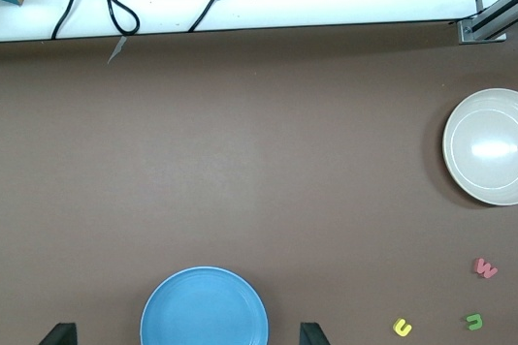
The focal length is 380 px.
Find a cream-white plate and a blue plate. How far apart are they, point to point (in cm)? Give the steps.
Cream-white plate: at (483, 128), depth ≈ 64.2 cm
Blue plate: at (205, 324), depth ≈ 60.0 cm
Offset in the image plane ≈ 57.6 cm
Depth offset = 64.2 − 60.0 = 4.2 cm
Distance = √(offset in the image plane² + depth offset²) = √(57.6² + 4.2²) = 57.8 cm
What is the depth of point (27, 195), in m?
0.604
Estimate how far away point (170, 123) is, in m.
0.621
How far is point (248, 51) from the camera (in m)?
0.634
